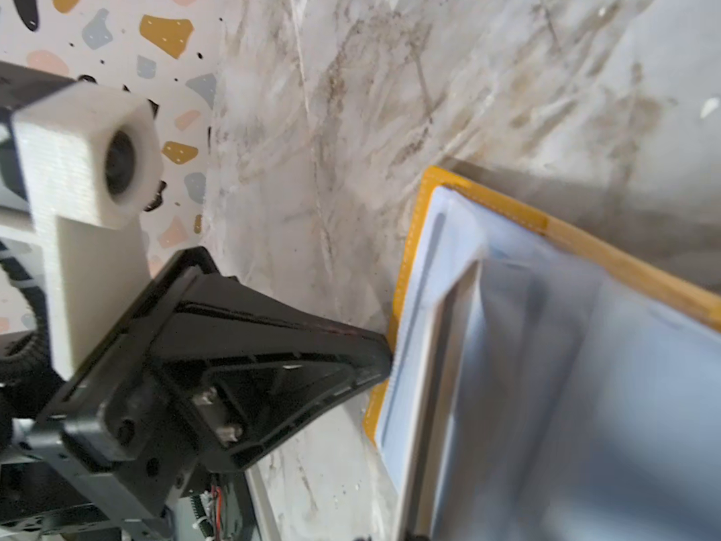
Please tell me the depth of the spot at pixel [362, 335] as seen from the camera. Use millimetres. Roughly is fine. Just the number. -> 165
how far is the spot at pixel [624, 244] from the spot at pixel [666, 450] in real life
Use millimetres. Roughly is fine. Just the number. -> 40
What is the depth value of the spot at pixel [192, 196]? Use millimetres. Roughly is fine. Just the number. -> 626
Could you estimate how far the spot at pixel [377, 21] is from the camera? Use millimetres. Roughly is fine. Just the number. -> 201
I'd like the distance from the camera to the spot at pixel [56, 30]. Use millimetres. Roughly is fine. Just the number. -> 513
